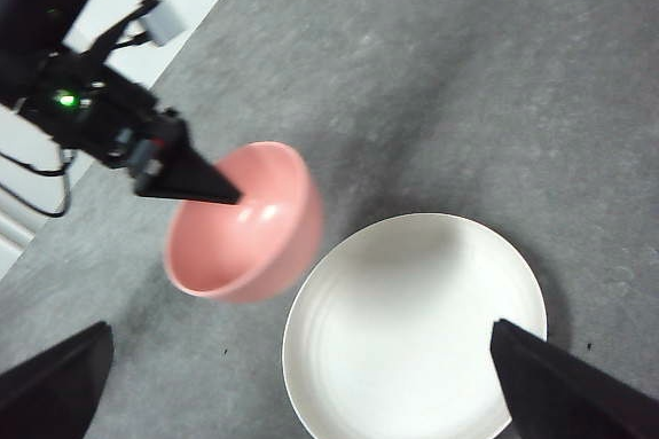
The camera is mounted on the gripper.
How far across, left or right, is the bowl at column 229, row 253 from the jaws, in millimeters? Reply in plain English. Laterally, the bowl at column 229, row 253 lies away from the gripper tips by 62 millimeters to the left.
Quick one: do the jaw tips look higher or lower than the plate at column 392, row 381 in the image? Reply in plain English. In the image, the jaw tips appear higher than the plate at column 392, row 381.
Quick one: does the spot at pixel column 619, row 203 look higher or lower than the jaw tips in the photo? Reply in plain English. In the photo, the spot at pixel column 619, row 203 appears higher than the jaw tips.
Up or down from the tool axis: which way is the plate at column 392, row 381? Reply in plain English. In the end effector's frame, the vertical direction toward the plate at column 392, row 381 is down.
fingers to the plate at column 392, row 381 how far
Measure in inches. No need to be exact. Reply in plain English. The Euclidean distance from the gripper fingertips to the plate at column 392, row 381 is 11 inches.
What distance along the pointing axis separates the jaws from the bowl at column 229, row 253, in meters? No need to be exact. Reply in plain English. Looking down the gripper's axis, the fingertips are behind the bowl at column 229, row 253 by 0.30 meters.
